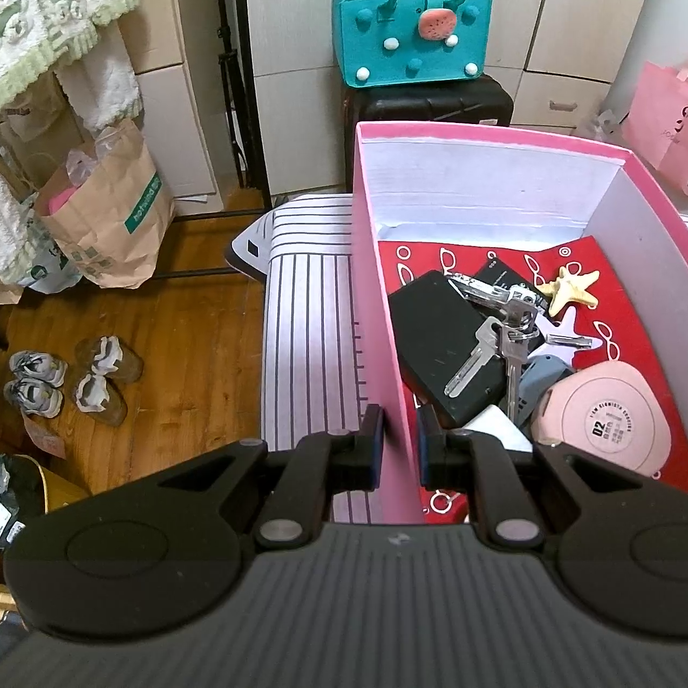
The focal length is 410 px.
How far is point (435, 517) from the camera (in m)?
0.202
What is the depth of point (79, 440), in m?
0.796
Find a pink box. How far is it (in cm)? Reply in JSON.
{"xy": [428, 182], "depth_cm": 26.4}
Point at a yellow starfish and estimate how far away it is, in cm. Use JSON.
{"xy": [569, 287], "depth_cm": 27.0}
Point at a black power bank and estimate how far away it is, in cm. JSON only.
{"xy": [434, 324], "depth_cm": 24.6}
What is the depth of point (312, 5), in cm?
64.3
